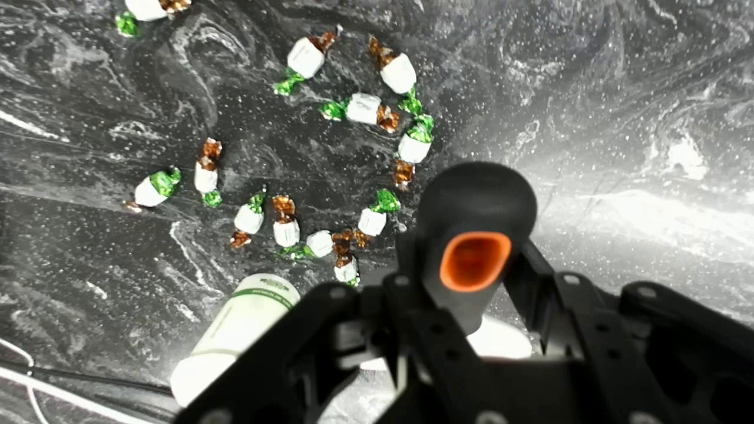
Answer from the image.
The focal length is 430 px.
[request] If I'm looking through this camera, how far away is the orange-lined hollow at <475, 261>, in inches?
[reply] 5.9 in.
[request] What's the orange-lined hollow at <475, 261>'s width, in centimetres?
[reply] 2.2 cm.
